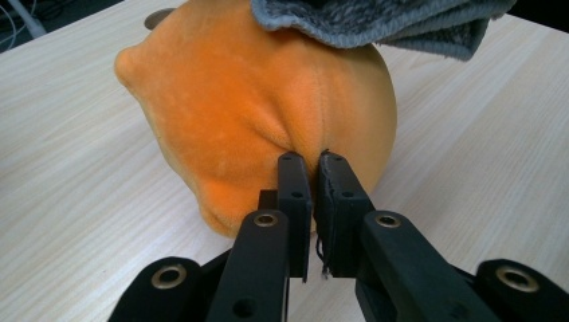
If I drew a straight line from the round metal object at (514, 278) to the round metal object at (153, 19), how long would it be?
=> 15.7 in
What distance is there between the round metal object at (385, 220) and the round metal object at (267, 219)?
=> 1.3 in
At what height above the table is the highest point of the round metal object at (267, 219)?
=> 4.0 in
